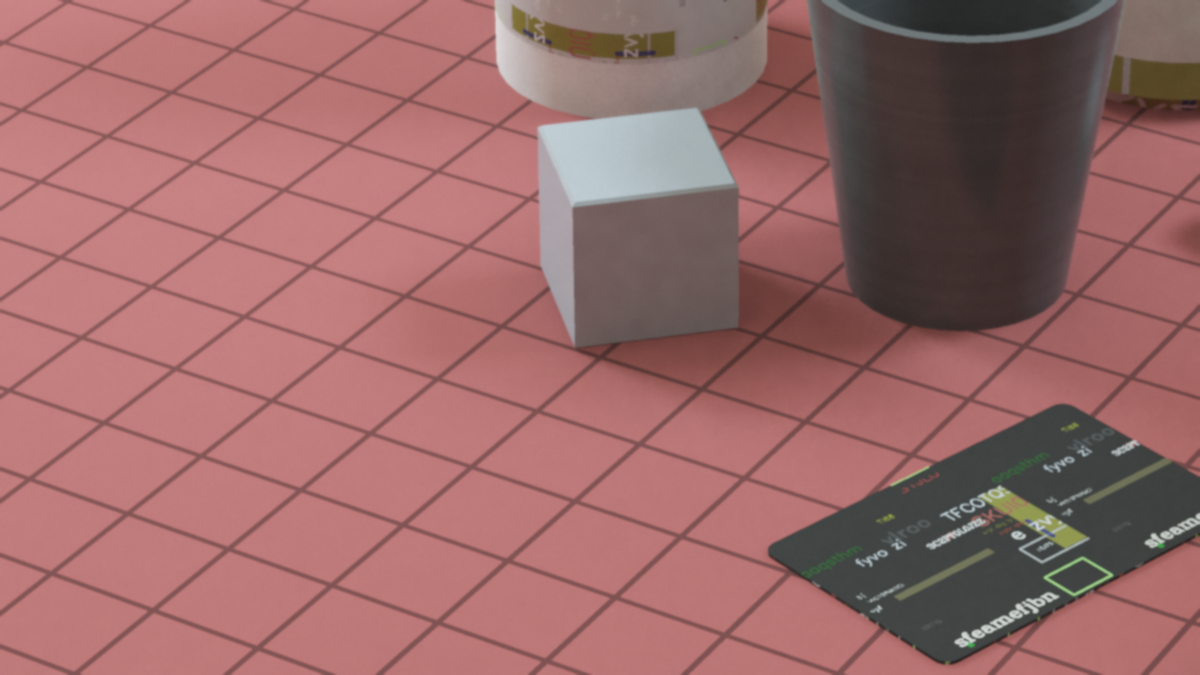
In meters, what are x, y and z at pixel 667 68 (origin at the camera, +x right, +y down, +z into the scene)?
(0.016, -0.063, 1.073)

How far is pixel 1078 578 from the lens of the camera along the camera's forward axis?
0.911 metres

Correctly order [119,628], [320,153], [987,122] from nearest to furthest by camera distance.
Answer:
[119,628], [987,122], [320,153]

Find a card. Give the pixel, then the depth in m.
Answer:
(999, 532), 0.925 m

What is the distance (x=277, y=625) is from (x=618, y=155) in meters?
0.147

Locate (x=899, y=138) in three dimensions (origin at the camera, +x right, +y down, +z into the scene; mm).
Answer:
(63, -42, 967)

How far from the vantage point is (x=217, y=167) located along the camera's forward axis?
1062 millimetres

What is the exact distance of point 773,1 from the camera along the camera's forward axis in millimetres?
1131

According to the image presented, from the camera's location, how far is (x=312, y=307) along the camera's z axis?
100.7 cm

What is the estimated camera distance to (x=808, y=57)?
1.105 meters

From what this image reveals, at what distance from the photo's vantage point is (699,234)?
3.221ft

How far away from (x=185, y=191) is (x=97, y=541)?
145mm

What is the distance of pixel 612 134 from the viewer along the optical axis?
99.7 centimetres

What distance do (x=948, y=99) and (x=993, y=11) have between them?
0.062 m

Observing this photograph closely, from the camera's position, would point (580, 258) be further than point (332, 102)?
No

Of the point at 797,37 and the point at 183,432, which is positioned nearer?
the point at 183,432

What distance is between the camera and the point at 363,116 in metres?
1.082

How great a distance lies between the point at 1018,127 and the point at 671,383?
0.092 meters
